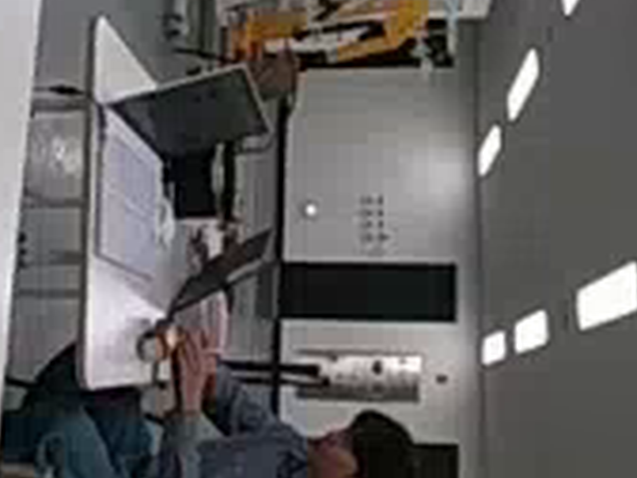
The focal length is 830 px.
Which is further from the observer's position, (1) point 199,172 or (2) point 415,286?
(2) point 415,286

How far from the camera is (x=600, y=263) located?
19.252 ft

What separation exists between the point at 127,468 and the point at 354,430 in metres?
0.554

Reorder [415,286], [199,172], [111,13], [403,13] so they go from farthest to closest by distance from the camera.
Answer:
[415,286] > [403,13] > [111,13] > [199,172]

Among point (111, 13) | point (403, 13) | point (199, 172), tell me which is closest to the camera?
point (199, 172)

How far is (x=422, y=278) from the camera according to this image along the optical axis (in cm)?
908.3

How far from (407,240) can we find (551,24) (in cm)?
280.1

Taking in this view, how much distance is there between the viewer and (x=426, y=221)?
9.071m

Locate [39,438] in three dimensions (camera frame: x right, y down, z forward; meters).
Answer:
(-0.632, 0.452, 1.798)

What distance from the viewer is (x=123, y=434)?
6.477 feet

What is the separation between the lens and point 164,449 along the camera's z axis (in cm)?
186.0

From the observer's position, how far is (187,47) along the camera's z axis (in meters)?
4.997

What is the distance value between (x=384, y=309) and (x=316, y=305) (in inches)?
29.00

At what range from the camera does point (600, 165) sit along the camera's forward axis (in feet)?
19.390

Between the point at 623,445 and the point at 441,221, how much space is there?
13.271 ft

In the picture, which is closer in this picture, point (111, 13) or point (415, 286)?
point (111, 13)

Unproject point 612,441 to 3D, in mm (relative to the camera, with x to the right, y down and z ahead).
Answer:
(1870, 1316, 5595)

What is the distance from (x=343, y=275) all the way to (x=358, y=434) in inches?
275.89

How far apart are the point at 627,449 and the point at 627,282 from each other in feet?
3.328

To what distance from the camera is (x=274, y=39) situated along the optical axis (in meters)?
6.923

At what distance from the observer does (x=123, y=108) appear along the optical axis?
1298mm

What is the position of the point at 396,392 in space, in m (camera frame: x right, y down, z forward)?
(0.805, 1.673, 9.136)

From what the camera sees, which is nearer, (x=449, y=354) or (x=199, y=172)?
(x=199, y=172)
